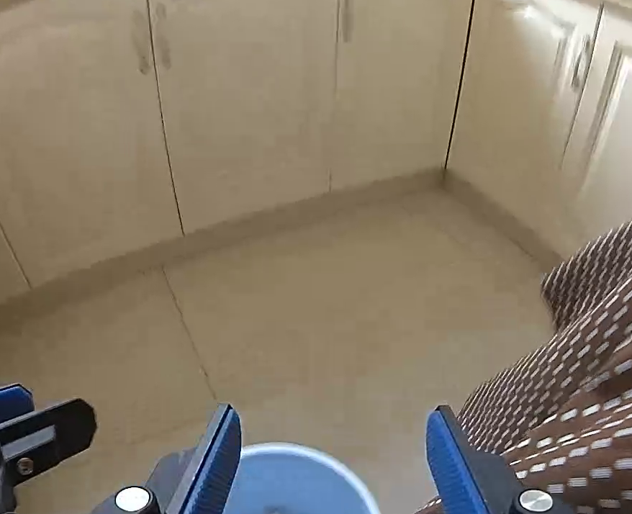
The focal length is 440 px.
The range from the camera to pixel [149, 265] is 1.120 meters.
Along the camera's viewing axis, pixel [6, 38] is 0.623 meters out.
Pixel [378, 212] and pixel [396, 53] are 0.489 meters apart.
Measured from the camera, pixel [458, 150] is 1.355 meters away.
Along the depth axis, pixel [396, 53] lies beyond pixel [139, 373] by 0.188 meters.
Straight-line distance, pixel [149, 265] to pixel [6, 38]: 0.689 meters.
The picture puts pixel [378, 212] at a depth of 1.355 meters.
